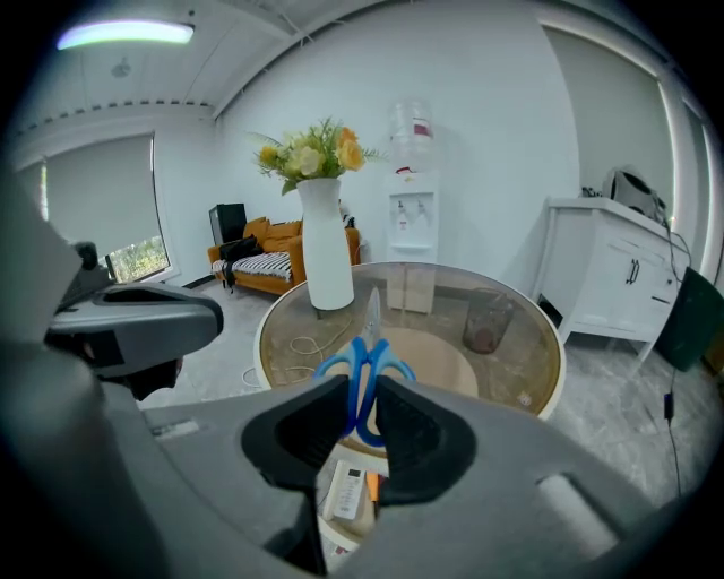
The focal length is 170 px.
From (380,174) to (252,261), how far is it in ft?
4.084

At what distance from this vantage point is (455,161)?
0.889 m

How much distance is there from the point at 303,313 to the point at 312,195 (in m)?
0.232

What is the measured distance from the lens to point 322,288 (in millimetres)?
321

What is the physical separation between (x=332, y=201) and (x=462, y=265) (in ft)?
3.789

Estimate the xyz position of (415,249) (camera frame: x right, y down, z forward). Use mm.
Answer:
(296, -232, 953)

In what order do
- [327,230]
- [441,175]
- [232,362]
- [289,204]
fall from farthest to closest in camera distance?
[289,204] → [441,175] → [232,362] → [327,230]

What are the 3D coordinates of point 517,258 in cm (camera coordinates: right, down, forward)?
(105.3, -21.3, 93.4)

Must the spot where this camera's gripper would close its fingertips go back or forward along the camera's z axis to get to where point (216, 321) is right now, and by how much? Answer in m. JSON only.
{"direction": "back", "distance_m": 0.027}

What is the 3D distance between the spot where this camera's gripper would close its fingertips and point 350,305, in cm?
26.6

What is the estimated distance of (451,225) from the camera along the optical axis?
3.510 feet

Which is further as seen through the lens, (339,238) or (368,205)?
(368,205)

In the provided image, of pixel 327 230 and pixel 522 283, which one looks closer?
pixel 327 230

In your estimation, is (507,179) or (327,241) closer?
(327,241)

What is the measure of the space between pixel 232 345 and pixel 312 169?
112.6cm

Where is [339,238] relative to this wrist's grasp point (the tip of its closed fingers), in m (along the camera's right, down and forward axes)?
(-0.038, -0.146, 0.193)

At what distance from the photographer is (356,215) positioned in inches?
53.75

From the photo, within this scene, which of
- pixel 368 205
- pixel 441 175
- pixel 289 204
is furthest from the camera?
pixel 289 204

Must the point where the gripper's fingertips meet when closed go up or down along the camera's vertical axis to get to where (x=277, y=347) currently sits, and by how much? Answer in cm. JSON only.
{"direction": "down", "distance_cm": 4.5}

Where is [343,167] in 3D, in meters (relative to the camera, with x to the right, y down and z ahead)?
(-0.036, -0.202, 0.247)

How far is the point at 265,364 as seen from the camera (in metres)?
0.213

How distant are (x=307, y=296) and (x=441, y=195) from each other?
1.122 metres

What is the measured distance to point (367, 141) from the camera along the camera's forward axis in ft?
3.524

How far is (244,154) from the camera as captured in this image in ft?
5.363

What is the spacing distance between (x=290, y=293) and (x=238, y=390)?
60.7cm

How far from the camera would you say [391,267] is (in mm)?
572

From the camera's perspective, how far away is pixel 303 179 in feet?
0.798
